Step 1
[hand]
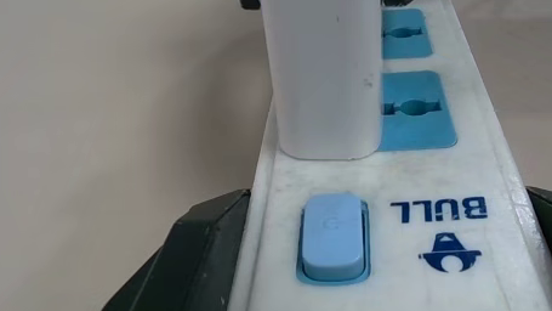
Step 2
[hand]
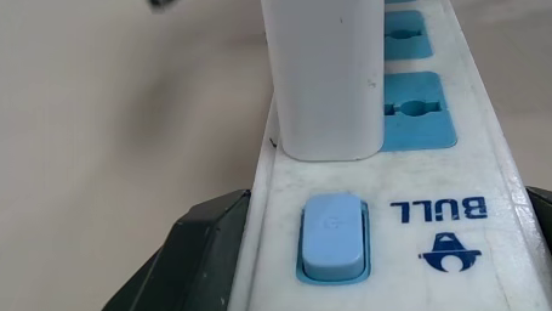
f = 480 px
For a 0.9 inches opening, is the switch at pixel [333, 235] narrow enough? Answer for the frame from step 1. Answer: Yes
